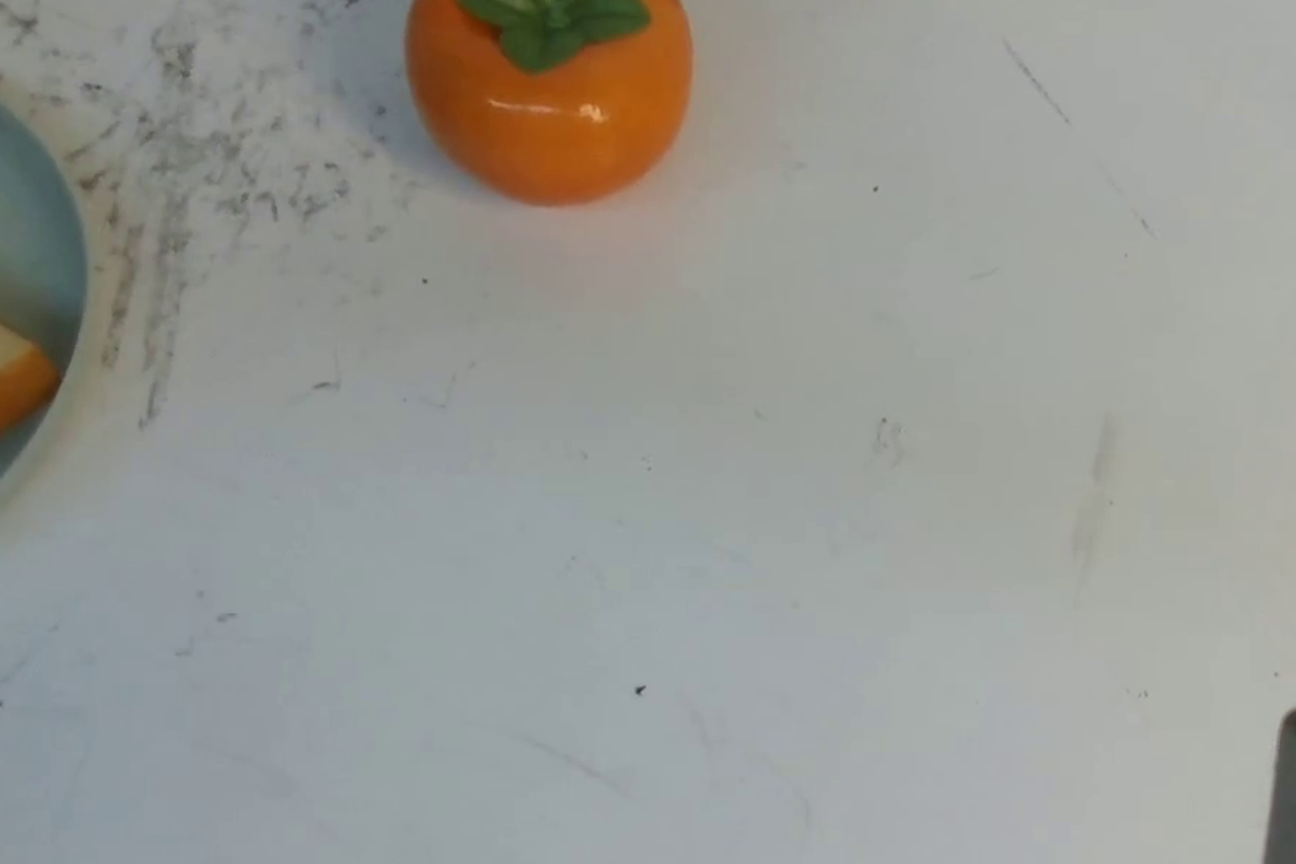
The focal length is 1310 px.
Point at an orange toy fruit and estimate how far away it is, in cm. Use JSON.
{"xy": [548, 44], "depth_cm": 37.4}
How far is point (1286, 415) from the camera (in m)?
0.43
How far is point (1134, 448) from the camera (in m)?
0.41
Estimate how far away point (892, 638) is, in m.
0.37
